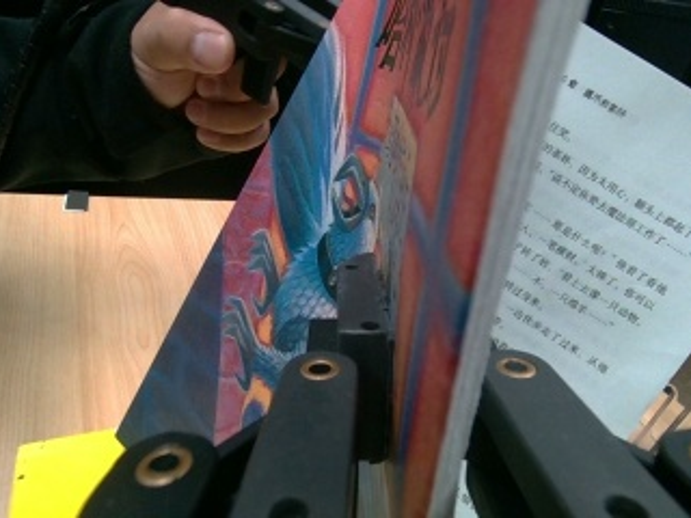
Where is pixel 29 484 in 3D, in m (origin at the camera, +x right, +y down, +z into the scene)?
(-0.132, 0.094, 0.196)

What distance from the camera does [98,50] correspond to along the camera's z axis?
9.61 inches

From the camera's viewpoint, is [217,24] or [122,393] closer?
[217,24]

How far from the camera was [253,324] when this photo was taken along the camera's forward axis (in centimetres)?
15.7

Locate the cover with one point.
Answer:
(413, 139)

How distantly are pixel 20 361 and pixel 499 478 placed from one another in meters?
0.35

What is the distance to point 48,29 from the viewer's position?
0.827 feet

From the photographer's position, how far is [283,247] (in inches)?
5.66

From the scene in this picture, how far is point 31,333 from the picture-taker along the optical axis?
33.9 cm

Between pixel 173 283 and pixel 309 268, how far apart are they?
0.33 meters

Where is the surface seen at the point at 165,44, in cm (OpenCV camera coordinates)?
(-8.2, -9.8, 21.3)

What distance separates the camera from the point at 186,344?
182 mm

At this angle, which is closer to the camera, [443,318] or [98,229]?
[443,318]

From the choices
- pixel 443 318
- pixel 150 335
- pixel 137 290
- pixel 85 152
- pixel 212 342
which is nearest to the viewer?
pixel 443 318

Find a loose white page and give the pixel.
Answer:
(640,216)

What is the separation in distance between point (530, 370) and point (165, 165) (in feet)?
0.89

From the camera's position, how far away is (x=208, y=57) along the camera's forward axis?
20.4cm

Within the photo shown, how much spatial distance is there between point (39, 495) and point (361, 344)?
19.2 centimetres

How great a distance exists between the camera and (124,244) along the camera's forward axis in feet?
1.53
